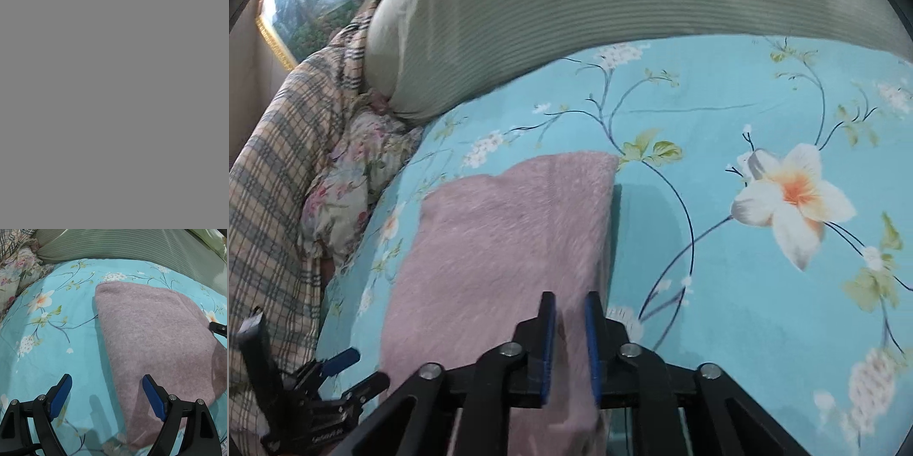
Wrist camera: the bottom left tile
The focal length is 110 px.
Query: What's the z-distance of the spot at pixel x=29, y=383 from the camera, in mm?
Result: 133 mm
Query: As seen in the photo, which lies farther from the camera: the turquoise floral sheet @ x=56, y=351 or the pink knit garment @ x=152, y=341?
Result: the turquoise floral sheet
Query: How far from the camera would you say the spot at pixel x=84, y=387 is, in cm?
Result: 14.3 cm
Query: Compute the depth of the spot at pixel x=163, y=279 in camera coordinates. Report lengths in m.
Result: 0.320 m
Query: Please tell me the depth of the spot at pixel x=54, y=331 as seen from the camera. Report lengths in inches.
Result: 7.7 in
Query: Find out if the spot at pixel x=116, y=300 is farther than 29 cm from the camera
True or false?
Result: false
